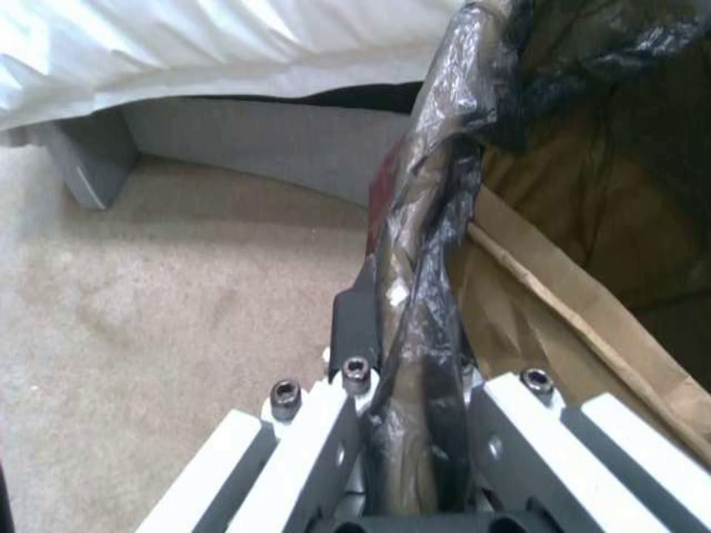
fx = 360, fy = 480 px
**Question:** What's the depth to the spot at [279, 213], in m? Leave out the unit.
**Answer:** 0.719

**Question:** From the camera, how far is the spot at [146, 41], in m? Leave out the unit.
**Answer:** 0.463

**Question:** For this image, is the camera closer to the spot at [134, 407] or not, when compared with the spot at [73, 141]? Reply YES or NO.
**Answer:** YES.

